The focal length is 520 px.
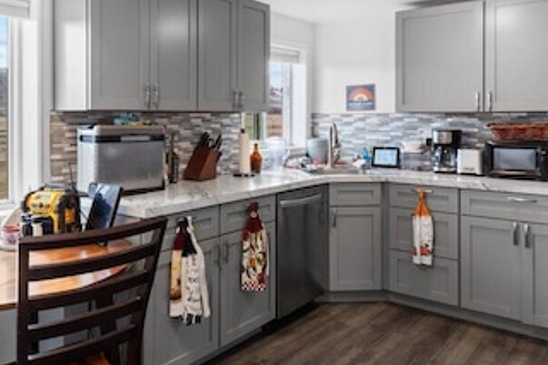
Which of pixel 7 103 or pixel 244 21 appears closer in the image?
pixel 7 103

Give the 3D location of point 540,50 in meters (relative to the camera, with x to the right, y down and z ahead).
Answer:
(1.72, -0.87, 3.56)

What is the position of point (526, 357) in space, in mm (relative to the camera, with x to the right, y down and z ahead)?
(1416, 980, 3228)

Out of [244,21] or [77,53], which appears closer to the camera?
[77,53]

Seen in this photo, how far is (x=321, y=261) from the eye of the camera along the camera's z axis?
12.4ft

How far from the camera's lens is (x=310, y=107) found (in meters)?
4.91

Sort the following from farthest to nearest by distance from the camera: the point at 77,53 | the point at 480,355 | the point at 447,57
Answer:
the point at 447,57
the point at 480,355
the point at 77,53

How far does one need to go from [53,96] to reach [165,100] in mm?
621

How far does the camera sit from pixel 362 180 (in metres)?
3.82

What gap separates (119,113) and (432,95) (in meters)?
2.31

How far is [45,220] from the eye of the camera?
2070 millimetres

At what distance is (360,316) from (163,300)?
5.42 ft

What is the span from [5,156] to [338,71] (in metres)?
3.04

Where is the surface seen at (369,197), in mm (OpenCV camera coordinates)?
(667, 99, 3872)

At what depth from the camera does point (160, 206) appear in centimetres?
245

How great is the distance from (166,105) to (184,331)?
1.25m

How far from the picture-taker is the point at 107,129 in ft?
8.60

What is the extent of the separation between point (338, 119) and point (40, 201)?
3.15m

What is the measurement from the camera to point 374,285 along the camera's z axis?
3.95 metres

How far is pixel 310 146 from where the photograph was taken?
448cm

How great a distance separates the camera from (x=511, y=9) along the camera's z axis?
3.63m

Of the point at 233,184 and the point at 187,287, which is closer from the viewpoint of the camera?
the point at 187,287

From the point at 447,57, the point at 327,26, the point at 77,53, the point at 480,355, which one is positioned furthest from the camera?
the point at 327,26
